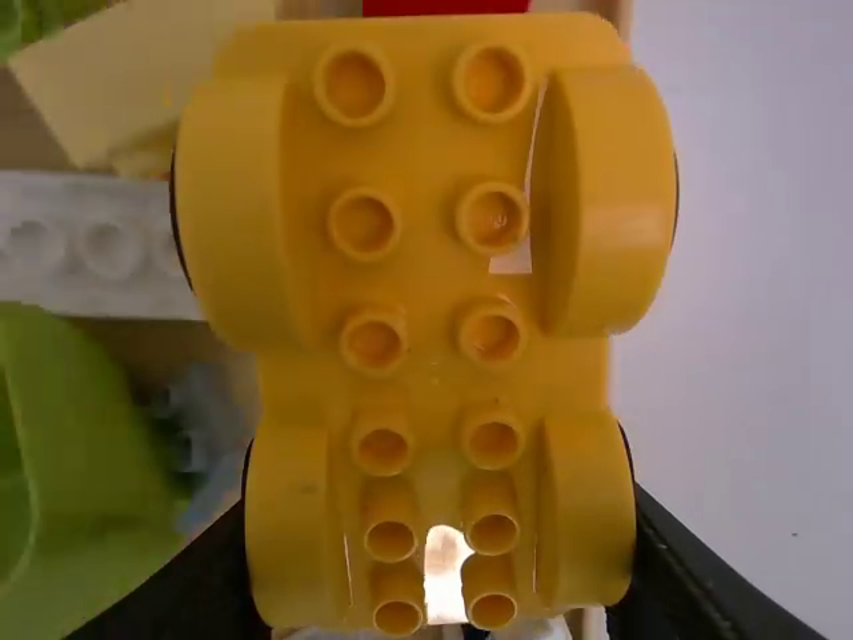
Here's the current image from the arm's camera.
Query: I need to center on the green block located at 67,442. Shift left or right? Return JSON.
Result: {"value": "left"}
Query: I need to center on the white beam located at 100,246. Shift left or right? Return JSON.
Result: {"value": "left"}
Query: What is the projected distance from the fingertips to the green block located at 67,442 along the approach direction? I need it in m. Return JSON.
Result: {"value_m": 0.009}
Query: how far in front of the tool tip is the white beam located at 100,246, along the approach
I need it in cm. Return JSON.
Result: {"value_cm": 4.2}
